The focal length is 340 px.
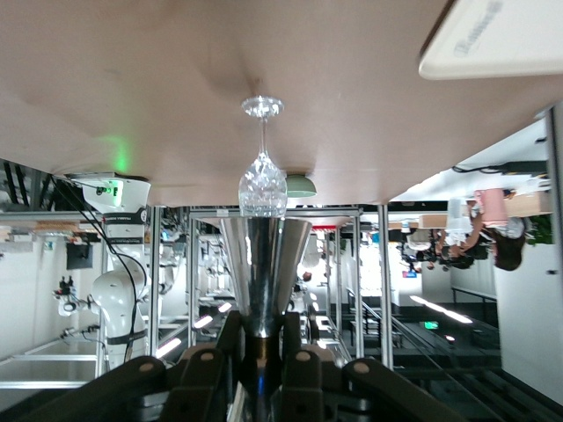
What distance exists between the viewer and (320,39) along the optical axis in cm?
37.3

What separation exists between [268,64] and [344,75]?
10.3cm

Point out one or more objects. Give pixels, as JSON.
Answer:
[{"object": "glass", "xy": [262, 189]}]

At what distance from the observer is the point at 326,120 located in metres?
0.62

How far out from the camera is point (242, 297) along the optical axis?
0.458 ft

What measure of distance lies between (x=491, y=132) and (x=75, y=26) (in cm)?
71.8

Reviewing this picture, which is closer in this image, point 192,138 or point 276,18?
point 276,18

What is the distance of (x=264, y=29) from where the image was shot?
13.96 inches

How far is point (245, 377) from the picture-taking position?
5.37 inches

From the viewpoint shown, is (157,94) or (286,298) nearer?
(286,298)

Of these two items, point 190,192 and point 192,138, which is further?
point 190,192

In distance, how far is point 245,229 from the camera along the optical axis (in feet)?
0.43

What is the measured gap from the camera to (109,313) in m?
1.02

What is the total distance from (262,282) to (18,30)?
0.41 meters

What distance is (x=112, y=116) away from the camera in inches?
22.93

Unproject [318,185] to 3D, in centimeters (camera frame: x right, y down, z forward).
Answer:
(12.8, -10.7, 126.4)

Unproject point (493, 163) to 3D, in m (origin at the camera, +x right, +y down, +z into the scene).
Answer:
(0.600, -0.146, 0.969)

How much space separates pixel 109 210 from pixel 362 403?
1.11 m
